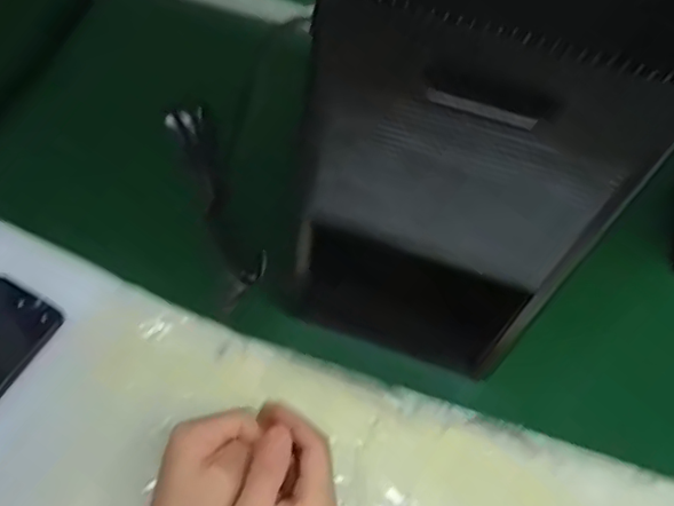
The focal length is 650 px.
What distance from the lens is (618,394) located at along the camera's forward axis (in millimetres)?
722

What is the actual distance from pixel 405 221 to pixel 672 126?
0.181m

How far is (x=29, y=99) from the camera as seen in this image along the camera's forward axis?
0.720 meters

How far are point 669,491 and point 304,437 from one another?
293 mm

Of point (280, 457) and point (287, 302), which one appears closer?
point (280, 457)

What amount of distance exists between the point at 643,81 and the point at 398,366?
0.370 m

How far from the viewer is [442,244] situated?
1.510 ft

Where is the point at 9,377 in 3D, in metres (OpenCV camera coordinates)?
(-0.262, 0.098, 0.516)

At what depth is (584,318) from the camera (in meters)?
0.764

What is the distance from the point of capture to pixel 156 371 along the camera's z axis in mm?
536

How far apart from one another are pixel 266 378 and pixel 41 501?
0.617 ft

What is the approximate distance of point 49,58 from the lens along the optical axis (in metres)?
0.724

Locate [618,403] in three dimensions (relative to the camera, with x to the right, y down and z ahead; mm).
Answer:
(297, 157, 719)

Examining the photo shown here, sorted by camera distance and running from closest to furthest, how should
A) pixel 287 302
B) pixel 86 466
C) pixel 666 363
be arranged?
pixel 86 466 → pixel 287 302 → pixel 666 363

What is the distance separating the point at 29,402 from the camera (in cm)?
51.2

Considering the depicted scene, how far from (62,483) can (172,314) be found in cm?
15.3

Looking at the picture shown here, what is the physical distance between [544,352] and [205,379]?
0.425 meters

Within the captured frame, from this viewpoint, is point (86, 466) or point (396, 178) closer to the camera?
point (396, 178)

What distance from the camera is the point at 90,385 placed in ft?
1.721

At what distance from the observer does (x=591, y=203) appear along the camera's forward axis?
1.197ft

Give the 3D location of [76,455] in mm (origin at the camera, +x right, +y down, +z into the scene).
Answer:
(-201, 154, 501)

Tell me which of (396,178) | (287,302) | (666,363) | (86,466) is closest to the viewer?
(396,178)

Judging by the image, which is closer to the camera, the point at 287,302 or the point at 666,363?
the point at 287,302
